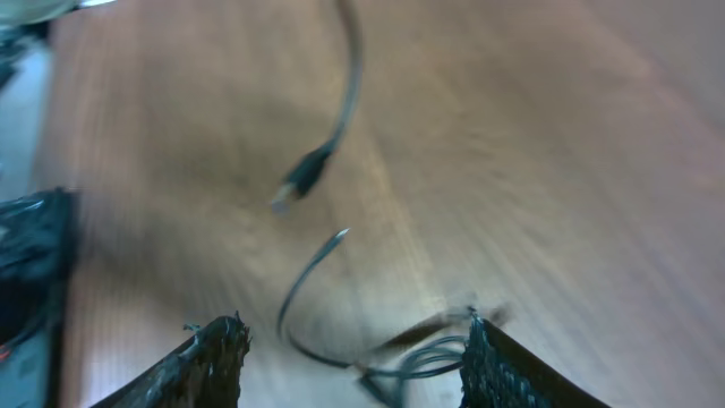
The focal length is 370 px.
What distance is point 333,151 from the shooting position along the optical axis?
0.445 m

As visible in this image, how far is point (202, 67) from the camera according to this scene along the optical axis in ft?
1.775

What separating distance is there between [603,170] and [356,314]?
30.8 centimetres

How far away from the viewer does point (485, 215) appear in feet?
1.267

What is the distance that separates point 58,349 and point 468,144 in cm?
47.8

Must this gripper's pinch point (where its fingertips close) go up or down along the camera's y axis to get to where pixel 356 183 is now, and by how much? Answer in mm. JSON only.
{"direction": "up", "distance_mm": 57}

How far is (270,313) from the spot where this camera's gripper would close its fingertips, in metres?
0.290

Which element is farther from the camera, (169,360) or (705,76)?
(705,76)

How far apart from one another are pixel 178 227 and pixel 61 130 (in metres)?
0.263

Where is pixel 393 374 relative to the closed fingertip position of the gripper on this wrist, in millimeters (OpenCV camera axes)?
(31, 118, 229)

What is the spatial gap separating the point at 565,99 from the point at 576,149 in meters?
0.075

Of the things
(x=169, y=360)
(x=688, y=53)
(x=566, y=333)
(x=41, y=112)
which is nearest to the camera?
(x=169, y=360)

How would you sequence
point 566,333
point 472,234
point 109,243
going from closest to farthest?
point 566,333 → point 472,234 → point 109,243

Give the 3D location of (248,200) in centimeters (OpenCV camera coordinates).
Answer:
(-12.8, -0.2, 42.4)

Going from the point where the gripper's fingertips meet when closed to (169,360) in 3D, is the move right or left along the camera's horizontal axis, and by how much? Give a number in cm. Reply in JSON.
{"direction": "left", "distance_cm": 3.5}

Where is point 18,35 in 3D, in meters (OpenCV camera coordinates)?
(-0.587, -0.287, 0.629)

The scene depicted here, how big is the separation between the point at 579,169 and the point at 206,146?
17.47 inches

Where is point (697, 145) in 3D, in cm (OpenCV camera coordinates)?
(37.3, -6.2, 40.1)

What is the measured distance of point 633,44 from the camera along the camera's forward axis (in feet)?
1.570

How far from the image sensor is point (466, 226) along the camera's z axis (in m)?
0.383

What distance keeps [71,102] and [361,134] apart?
0.438 meters

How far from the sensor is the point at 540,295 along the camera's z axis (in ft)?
1.126

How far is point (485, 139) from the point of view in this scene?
43.1 cm

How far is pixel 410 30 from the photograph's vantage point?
535 mm

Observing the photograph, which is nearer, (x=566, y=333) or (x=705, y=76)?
(x=566, y=333)

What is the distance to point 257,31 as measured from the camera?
1.865ft
